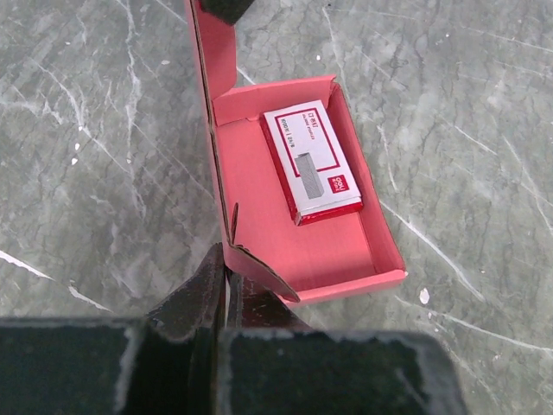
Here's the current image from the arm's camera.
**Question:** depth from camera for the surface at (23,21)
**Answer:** approx. 10.4 in

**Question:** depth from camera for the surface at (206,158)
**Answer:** approx. 9.3 in

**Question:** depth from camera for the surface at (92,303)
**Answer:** approx. 8.0 in

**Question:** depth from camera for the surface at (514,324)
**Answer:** approx. 8.4 in

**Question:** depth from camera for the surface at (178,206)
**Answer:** approx. 8.8 in

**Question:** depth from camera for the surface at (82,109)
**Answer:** approx. 9.6 in

